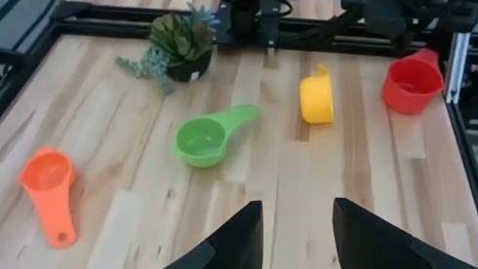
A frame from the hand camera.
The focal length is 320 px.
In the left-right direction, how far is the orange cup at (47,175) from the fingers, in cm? 31.1 cm to the left
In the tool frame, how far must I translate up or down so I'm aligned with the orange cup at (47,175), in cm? 11.1 cm down
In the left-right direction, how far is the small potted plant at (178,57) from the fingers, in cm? 15.2 cm to the left
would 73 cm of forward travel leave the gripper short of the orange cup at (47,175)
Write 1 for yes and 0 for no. 0
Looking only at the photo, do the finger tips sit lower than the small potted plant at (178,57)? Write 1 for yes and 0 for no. 1
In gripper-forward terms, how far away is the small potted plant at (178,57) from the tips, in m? 0.417 m
